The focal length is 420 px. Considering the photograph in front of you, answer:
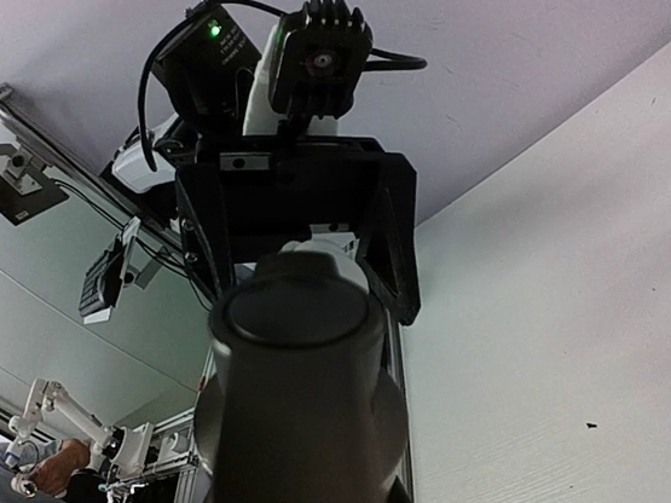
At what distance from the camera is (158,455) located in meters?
0.916

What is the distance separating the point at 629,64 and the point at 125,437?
4.446 ft

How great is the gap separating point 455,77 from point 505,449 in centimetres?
50.3

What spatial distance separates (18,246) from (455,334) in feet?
5.242

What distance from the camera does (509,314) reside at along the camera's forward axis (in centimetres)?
47.7

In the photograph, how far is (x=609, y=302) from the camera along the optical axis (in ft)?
1.243

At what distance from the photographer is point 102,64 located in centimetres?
55.6

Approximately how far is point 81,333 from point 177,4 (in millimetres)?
1630

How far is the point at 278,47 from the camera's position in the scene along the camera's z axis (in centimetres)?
14.6

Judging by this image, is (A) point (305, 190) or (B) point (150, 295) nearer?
(A) point (305, 190)

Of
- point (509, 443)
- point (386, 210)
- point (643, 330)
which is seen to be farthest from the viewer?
point (509, 443)

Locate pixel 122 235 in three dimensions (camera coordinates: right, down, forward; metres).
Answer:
(-0.407, -0.031, 0.727)

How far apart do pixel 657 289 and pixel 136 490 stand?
1.278 meters

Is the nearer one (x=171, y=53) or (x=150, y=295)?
(x=171, y=53)

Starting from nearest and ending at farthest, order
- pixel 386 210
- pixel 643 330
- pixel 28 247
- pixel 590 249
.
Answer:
1. pixel 386 210
2. pixel 643 330
3. pixel 590 249
4. pixel 28 247

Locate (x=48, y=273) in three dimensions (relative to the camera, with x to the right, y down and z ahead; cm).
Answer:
(-114.3, 9.3, 139.4)

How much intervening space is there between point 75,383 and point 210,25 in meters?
2.370

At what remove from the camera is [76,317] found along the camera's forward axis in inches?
61.11

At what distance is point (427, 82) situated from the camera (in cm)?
58.0

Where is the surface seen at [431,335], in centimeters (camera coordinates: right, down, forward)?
(13.1, 11.5, 55.6)

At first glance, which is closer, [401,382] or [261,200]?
[261,200]

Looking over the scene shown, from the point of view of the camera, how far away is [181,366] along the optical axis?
5.687 ft

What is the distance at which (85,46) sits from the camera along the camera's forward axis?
532mm
